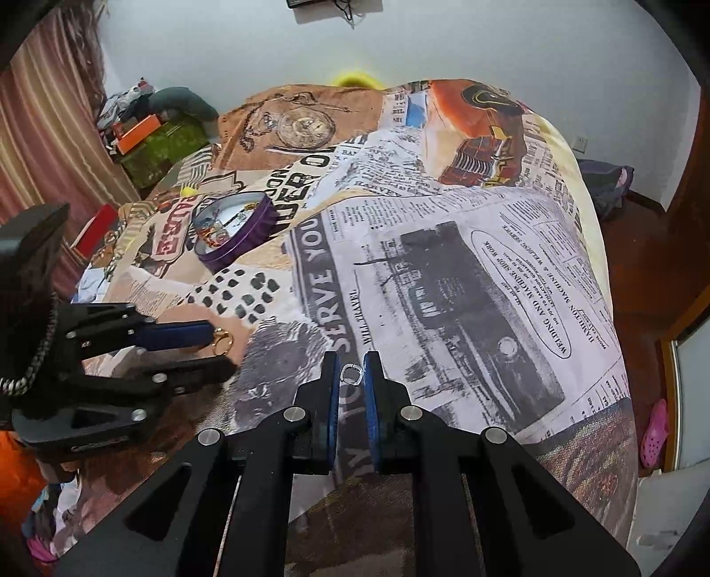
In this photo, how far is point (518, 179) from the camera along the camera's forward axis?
315 millimetres

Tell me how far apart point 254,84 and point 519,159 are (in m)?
1.48

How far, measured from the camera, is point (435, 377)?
0.14m

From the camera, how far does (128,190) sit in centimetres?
132.0

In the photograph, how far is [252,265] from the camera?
0.21m

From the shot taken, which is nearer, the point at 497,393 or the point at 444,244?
the point at 497,393

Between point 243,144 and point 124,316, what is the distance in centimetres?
50.8

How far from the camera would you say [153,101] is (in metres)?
0.96

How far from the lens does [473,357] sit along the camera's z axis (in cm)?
14.9

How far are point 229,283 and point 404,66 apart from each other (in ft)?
4.40

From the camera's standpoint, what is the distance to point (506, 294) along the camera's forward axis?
0.563 feet

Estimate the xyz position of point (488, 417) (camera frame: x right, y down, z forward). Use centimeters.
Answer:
(7.6, 6.6, 12.1)

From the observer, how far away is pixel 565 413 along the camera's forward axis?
0.361 ft

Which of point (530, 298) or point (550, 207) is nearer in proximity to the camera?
point (530, 298)

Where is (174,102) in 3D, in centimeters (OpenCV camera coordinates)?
(-98.9, -110.2, 105.3)

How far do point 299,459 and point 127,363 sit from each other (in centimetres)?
19.5

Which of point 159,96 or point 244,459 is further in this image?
point 159,96

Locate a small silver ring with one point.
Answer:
(352, 373)
